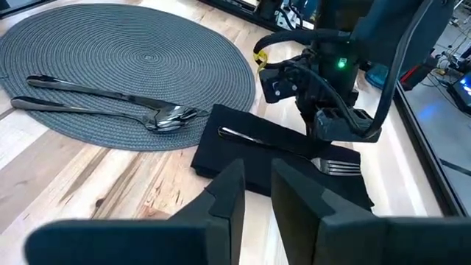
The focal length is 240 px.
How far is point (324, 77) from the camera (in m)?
0.271
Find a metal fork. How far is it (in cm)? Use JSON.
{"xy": [333, 168], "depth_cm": 34.1}
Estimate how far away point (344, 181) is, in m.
0.332
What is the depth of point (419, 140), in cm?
46.3
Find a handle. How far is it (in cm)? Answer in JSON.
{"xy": [40, 81], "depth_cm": 29.2}
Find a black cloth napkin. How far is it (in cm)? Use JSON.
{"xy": [218, 151], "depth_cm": 30.2}
